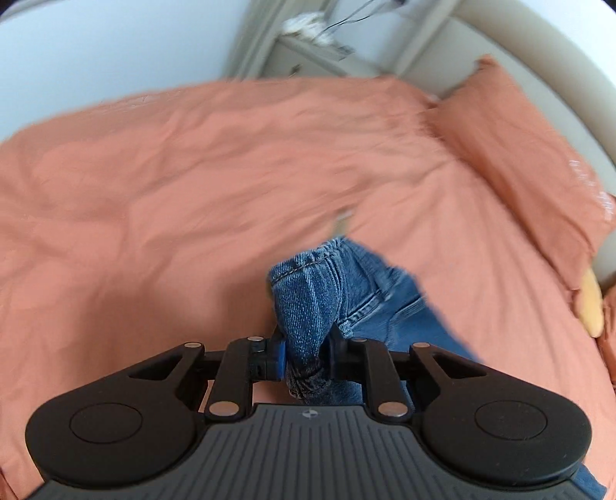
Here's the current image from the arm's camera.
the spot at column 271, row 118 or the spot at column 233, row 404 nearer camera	The spot at column 233, row 404
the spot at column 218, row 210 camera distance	10.5 in
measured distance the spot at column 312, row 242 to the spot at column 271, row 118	9.3 in
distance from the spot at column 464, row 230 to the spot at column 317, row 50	37.1 in
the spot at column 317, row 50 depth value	36.6 in
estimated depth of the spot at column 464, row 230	18.5 in
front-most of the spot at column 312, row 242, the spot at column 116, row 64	The spot at column 312, row 242
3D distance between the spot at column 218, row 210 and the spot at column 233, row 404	9.2 in
